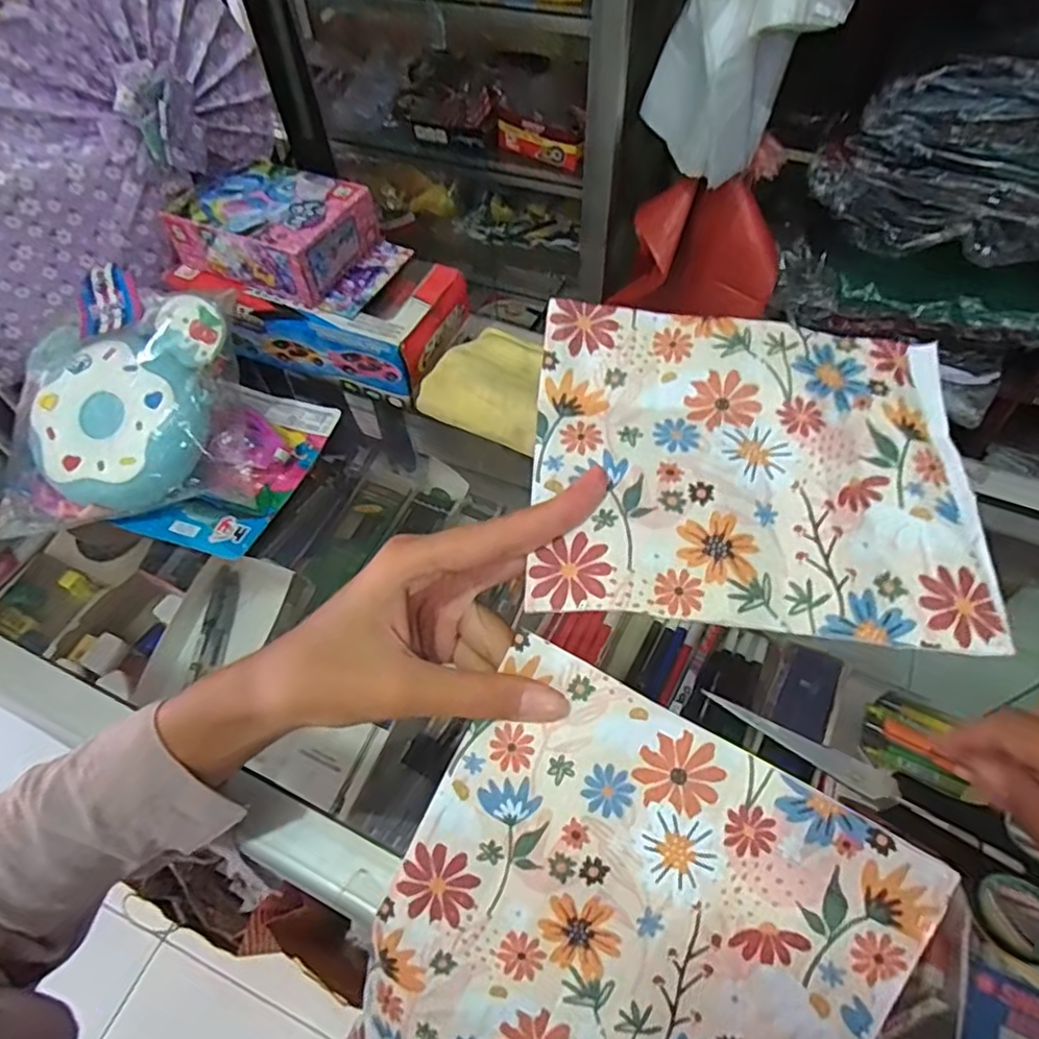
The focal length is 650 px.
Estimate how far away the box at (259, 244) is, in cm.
46.2
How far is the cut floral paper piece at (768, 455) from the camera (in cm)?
24.3
